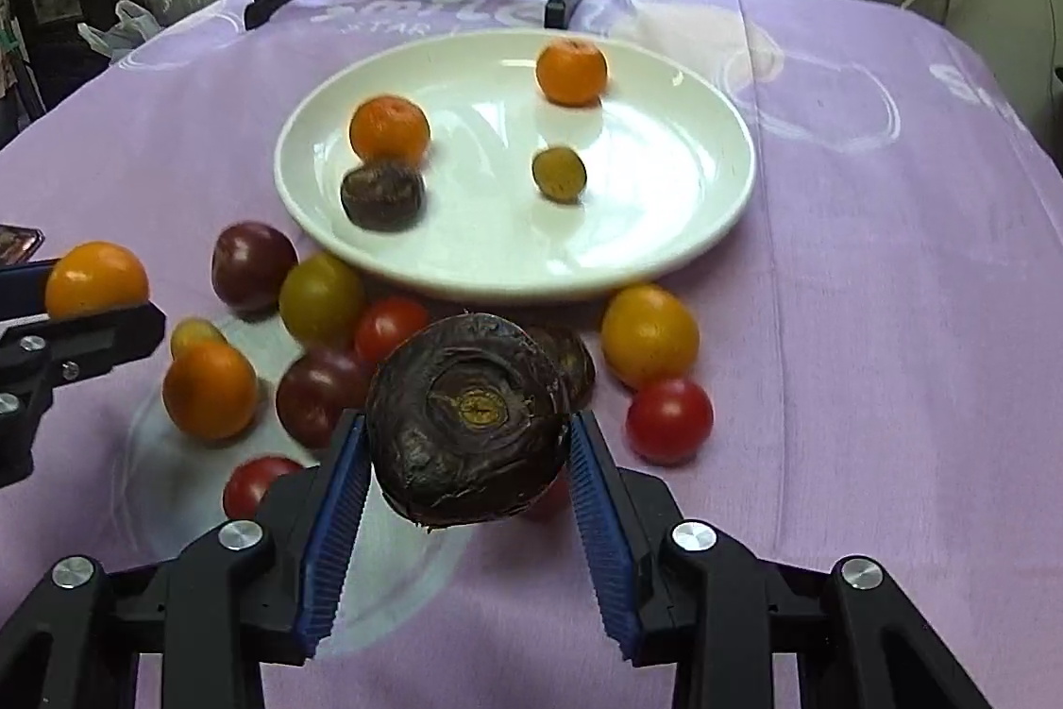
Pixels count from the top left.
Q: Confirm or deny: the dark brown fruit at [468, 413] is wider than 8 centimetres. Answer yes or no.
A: No.
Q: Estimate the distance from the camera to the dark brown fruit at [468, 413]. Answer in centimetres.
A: Depth: 11.4 centimetres.
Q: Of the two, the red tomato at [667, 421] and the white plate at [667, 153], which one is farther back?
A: The white plate lies farther out.
